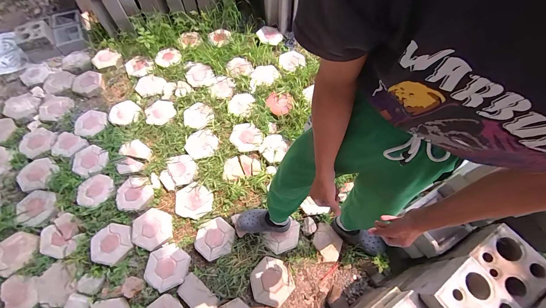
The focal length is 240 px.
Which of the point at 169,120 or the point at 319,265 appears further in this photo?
the point at 169,120

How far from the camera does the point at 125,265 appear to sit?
3.880ft

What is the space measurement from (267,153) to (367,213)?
0.715m

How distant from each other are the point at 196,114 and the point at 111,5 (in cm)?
87.2

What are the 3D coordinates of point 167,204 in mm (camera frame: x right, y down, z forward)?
(-588, 284, 1326)

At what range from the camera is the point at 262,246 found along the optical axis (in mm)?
1182

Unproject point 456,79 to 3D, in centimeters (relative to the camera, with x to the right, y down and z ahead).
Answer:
(16.6, -6.8, 21.4)

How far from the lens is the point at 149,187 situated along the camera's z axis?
1.350 metres

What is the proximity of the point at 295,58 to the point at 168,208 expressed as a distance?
1.342 meters

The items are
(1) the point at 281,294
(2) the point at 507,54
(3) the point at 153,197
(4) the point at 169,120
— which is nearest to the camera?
(2) the point at 507,54

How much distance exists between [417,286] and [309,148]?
0.622 meters

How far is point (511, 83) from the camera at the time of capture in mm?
188

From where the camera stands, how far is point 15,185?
4.281 feet

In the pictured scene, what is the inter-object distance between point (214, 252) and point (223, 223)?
149 millimetres

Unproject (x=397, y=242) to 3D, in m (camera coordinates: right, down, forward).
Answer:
(0.294, 0.208, 0.560)

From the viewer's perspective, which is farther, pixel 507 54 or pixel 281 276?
pixel 281 276

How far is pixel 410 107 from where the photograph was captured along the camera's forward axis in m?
0.283

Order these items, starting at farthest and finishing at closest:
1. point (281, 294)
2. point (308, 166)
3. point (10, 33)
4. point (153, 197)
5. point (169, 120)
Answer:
point (10, 33)
point (169, 120)
point (153, 197)
point (281, 294)
point (308, 166)

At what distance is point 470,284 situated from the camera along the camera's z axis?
728 millimetres

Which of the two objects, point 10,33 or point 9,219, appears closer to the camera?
point 9,219

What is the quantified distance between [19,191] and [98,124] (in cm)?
53.1

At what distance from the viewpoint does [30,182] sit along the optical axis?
1303mm

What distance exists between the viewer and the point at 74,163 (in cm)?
138.1
